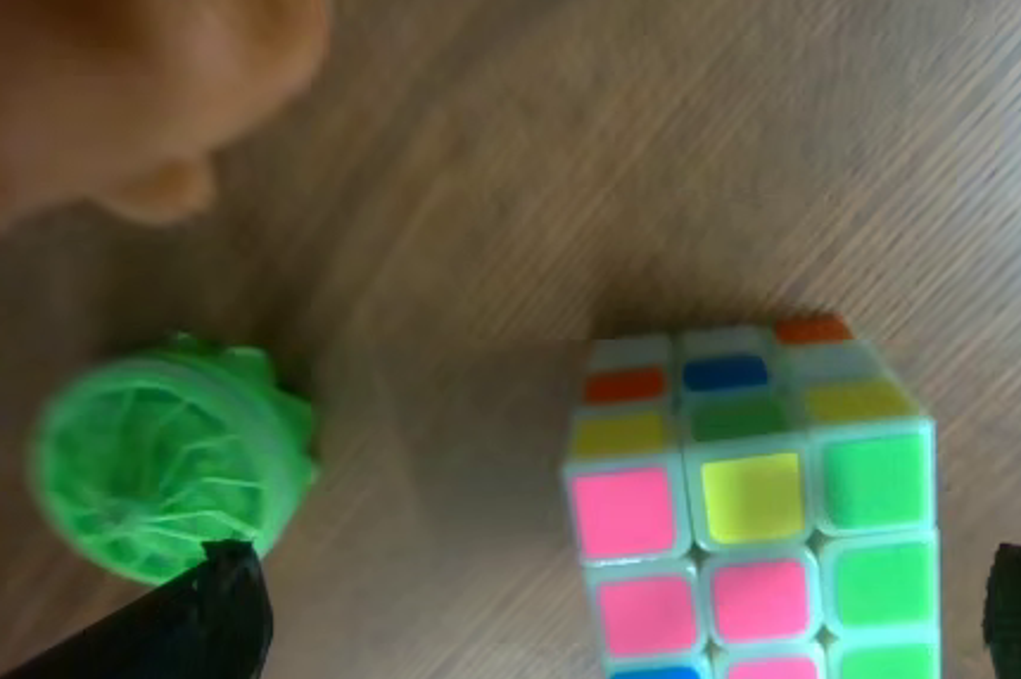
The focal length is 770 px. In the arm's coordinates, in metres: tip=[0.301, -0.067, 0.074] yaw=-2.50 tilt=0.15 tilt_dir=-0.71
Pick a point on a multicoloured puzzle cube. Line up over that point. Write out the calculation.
Multicoloured puzzle cube: pixel (749, 468)
Going straight down, the gripper lands at: (613, 490)
Offset right in the picture ≈ 0.021 m
Offset up in the picture ≈ 0.004 m
Picture right, in the arm's axes = (cos(yaw), sin(yaw)) = (cos(-2.50), sin(-2.50)) = (-0.801, -0.598)
Picture up, in the arm's axes = (-sin(yaw), cos(yaw)) = (0.598, -0.801)
Move = offset right × picture right + offset up × picture up = 0.021 × (-0.801, -0.598) + 0.004 × (0.598, -0.801) = (-0.014, -0.016) m
New position = tip + move = (0.301, -0.067) + (-0.014, -0.016) = (0.287, -0.083) m
Length of the move = √((-0.014)² + (-0.016)²) = 0.021 m
Lined up to begin with (within 0.02 m)? 0.021 ≥ 0.02, so no
